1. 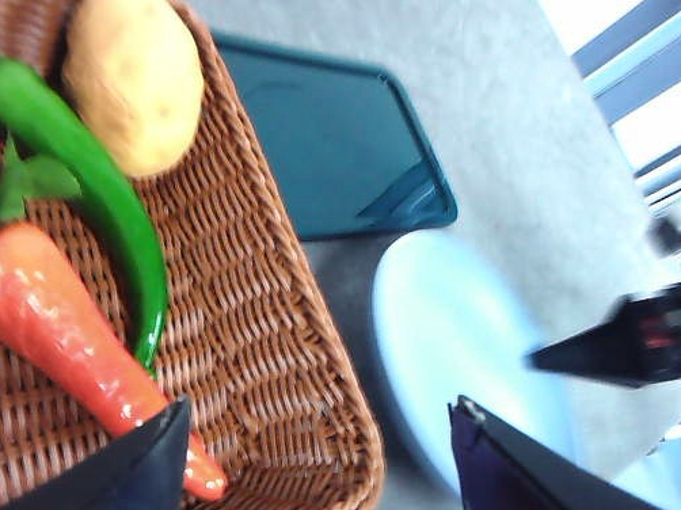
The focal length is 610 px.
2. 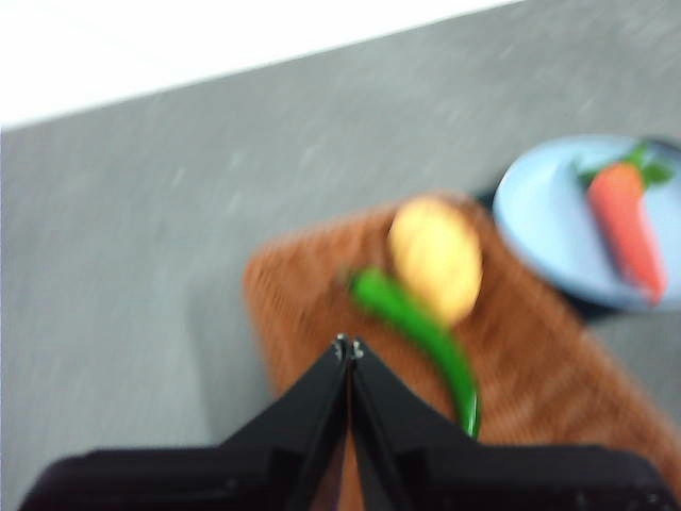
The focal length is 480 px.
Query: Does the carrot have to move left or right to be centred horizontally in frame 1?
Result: right
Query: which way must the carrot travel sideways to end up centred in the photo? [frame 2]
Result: left
